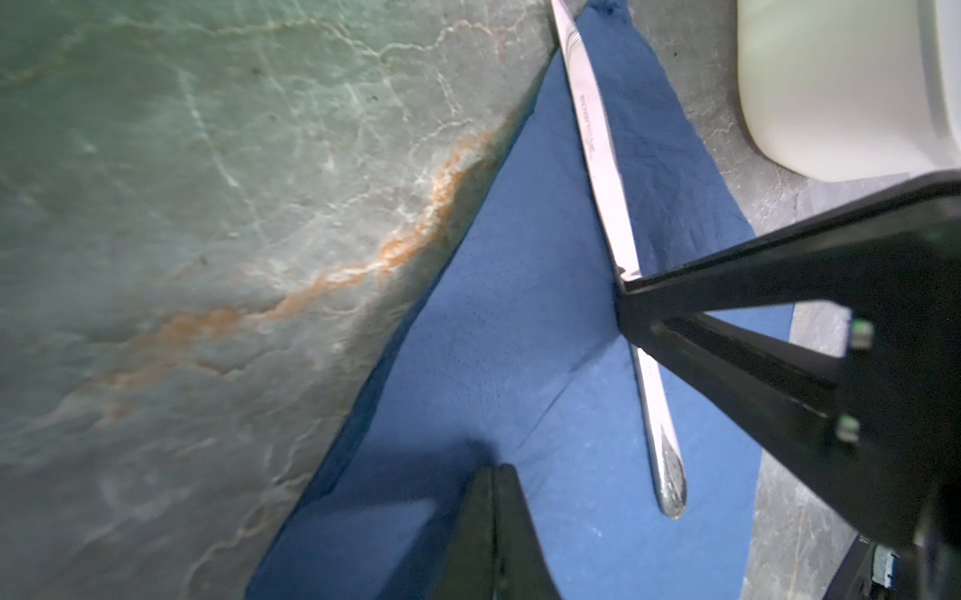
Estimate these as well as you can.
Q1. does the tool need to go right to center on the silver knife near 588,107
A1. Yes.

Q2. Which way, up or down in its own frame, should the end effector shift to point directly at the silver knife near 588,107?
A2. Up.

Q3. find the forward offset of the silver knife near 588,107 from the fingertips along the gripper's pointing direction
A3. 70 mm.

